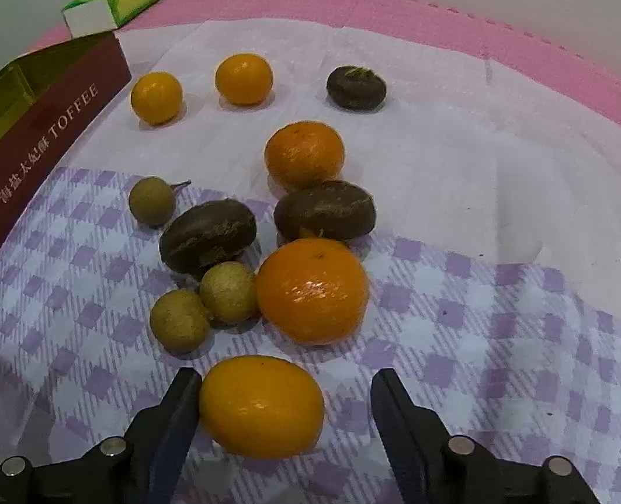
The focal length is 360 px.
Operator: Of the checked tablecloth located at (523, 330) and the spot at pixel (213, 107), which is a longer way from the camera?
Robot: The spot at pixel (213, 107)
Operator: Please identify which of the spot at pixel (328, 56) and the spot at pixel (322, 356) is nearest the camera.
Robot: The spot at pixel (322, 356)
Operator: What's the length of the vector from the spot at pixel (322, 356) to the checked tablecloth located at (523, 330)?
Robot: 8.6 cm
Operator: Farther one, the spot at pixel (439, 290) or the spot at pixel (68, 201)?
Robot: The spot at pixel (68, 201)
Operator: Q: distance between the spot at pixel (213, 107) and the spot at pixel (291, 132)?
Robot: 9.5 cm
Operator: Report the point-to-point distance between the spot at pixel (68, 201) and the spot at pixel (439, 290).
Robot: 21.4 cm
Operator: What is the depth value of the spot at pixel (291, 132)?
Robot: 16.4 cm
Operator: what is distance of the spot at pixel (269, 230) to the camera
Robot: 16.7 cm
